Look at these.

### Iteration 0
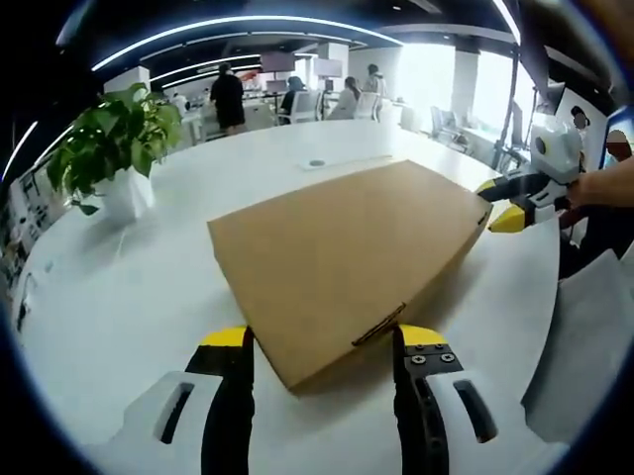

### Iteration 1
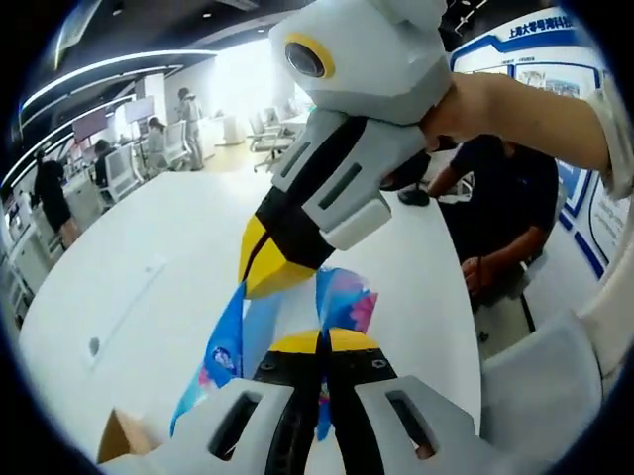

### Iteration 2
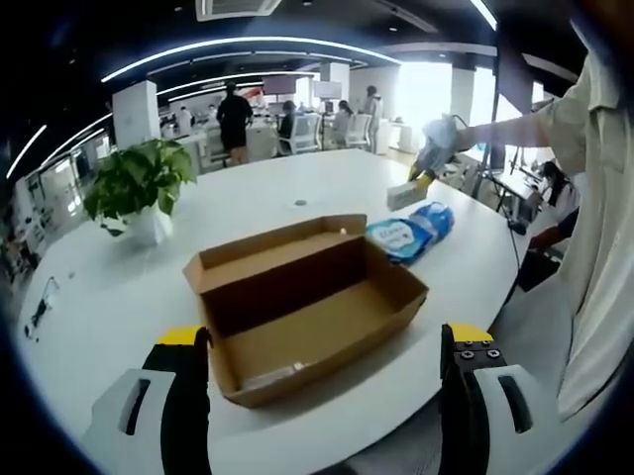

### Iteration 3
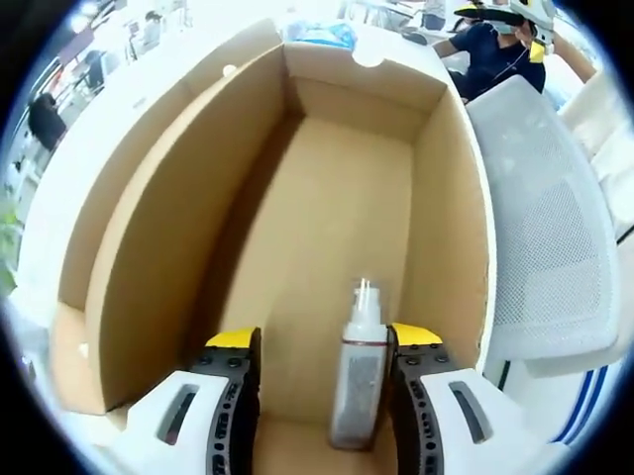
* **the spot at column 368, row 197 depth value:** 177 millimetres
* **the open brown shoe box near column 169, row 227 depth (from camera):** 89 millimetres
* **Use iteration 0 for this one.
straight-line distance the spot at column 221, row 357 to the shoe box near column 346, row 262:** 90 millimetres
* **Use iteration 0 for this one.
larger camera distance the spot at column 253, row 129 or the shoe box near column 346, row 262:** The spot at column 253, row 129
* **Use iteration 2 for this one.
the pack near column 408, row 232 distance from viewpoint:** 473 millimetres
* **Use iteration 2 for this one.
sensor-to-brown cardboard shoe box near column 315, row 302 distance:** 352 millimetres
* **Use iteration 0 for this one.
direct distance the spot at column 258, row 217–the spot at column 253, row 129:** 2943 millimetres
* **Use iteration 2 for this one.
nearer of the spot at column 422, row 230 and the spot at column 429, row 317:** The spot at column 429, row 317
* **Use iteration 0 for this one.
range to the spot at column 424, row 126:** 4013 millimetres
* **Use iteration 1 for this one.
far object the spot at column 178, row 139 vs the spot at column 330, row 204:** The spot at column 178, row 139
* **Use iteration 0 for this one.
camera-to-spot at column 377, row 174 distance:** 227 millimetres
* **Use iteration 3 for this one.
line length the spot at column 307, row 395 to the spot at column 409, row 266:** 125 millimetres
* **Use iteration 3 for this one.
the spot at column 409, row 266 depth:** 152 millimetres
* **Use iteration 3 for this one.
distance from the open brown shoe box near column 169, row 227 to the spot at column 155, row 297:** 40 millimetres
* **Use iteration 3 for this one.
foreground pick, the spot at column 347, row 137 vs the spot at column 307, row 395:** The spot at column 307, row 395
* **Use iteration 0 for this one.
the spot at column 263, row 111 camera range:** 2457 millimetres
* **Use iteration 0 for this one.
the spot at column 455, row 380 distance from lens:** 51 millimetres
